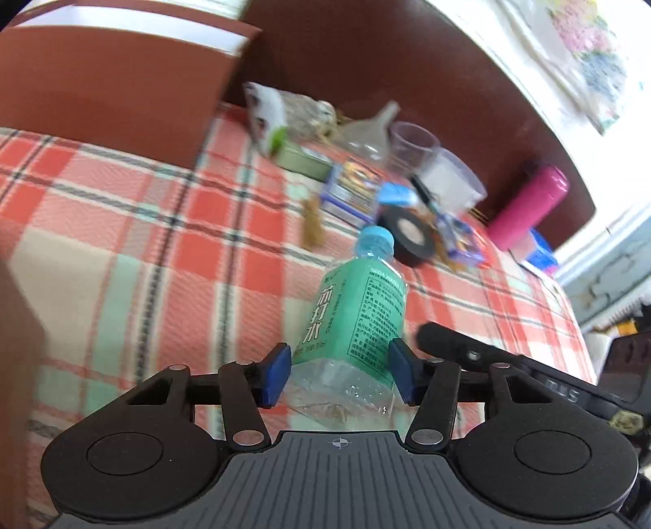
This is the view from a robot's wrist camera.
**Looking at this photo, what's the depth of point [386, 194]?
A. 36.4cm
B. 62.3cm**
A.

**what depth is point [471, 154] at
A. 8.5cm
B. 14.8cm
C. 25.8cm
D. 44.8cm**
D.

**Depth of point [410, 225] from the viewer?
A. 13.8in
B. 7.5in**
A.

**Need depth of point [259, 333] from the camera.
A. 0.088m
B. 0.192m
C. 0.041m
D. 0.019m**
B.

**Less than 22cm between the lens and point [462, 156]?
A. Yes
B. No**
B.

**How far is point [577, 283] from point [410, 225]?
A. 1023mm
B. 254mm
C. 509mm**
A.

